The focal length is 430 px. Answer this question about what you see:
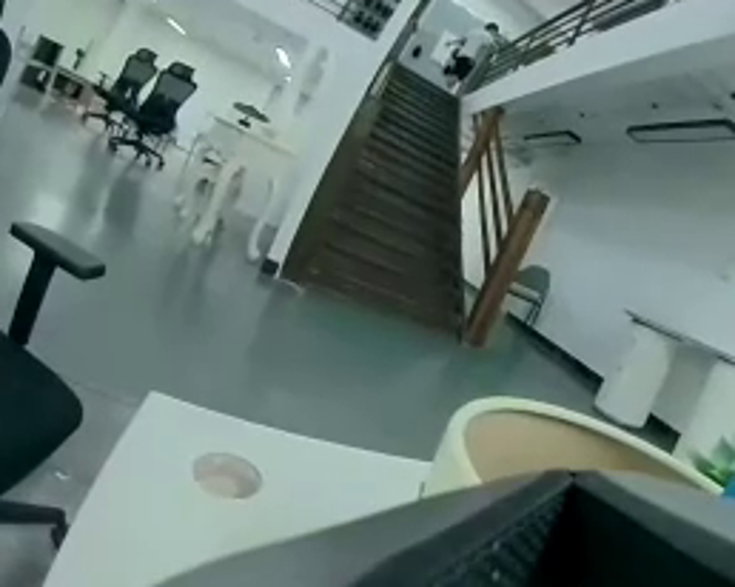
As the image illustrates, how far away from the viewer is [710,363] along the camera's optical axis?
2.053 m

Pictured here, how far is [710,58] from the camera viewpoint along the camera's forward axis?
162.3 cm

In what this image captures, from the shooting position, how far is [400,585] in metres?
0.066

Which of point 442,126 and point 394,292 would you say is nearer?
point 394,292

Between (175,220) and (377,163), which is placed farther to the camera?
(377,163)

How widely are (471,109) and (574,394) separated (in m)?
3.720

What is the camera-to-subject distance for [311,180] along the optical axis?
2709 mm

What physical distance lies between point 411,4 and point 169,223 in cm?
212.0

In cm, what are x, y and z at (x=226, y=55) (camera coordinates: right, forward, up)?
(-174.4, 476.9, 256.6)

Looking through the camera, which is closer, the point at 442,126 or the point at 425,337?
the point at 425,337

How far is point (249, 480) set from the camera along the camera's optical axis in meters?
0.380

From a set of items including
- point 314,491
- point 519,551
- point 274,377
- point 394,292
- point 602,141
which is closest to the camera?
point 519,551

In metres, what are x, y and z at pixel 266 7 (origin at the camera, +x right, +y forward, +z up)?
(-1.424, 4.802, 3.252)

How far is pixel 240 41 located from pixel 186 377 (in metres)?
4.636

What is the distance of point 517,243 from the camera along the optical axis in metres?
2.873

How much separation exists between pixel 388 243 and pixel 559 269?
5.670 ft

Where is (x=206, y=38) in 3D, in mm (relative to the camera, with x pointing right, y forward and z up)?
(-1989, 4689, 2726)

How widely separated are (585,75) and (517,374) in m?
2.294

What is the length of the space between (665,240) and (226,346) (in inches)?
118.19

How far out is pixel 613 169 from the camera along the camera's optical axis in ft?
11.446

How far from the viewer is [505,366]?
9.410ft

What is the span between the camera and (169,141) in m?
4.437

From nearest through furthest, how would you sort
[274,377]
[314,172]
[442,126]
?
[274,377]
[314,172]
[442,126]
